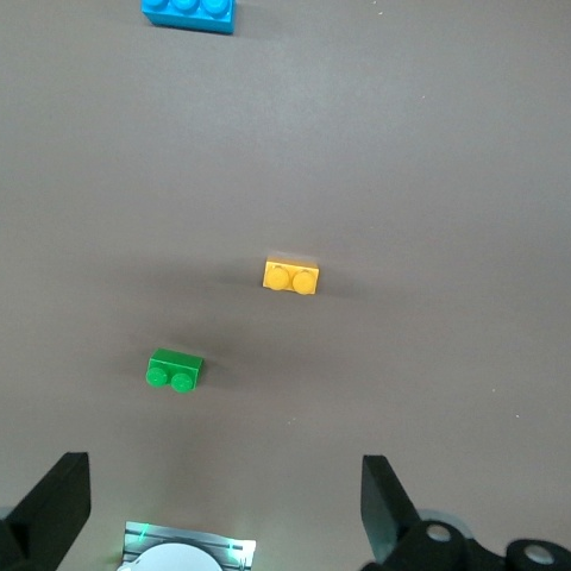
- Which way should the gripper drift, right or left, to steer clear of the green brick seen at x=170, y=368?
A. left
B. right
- B
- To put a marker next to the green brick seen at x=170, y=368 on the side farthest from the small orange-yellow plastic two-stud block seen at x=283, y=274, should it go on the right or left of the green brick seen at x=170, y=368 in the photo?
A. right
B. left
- B
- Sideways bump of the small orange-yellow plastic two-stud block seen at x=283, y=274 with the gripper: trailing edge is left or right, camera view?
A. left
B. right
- A
